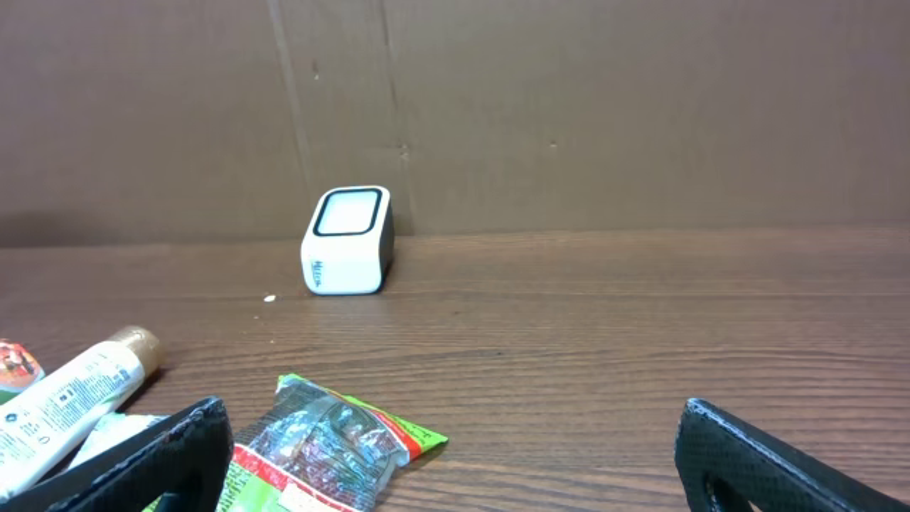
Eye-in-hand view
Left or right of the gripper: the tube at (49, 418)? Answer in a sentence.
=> With respect to the fingers, the tube at (49, 418) is located on the left.
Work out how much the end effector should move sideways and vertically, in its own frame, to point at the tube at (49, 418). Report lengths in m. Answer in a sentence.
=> To line the gripper up with the tube at (49, 418) in its own frame, it should move 0.289m to the left and 0.172m down.
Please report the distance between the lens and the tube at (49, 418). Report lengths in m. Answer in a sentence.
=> The camera depth at the tube at (49, 418) is 0.327m.
